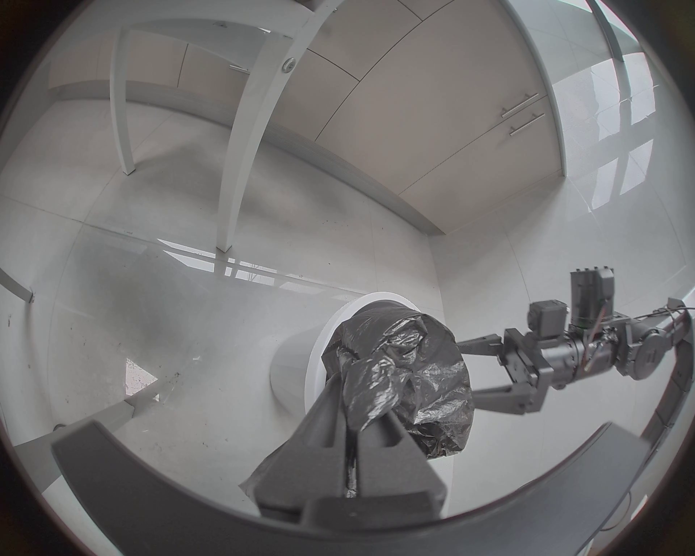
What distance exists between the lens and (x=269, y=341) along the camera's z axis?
0.358m

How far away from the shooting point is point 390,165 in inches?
22.85

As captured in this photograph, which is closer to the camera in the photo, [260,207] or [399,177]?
[260,207]

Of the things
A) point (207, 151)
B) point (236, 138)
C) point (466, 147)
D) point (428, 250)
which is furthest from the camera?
point (428, 250)

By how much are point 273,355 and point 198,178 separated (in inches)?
18.11

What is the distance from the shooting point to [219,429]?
0.233m

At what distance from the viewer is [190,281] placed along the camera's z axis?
29.6 centimetres

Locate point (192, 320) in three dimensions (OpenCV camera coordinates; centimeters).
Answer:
(-28.4, 7.9, 27.8)

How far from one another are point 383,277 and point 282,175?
481mm

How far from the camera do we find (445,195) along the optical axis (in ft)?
2.260

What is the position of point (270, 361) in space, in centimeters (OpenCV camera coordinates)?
(-15.4, 16.7, 34.4)

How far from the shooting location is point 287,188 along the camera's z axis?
520 mm

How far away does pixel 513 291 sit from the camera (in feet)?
2.010

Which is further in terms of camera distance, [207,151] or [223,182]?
[207,151]

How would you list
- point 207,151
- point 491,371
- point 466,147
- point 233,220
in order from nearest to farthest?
point 233,220 < point 207,151 < point 466,147 < point 491,371

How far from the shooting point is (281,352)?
0.363 metres

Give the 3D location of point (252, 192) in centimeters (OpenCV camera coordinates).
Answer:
(-25.5, -22.8, 44.3)

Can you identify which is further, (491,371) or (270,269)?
(491,371)

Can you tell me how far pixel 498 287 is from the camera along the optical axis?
67.0cm

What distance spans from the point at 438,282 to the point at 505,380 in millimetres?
558

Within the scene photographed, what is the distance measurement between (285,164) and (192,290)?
483 millimetres

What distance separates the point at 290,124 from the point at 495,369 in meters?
1.127

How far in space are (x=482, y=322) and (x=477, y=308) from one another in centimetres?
6.5
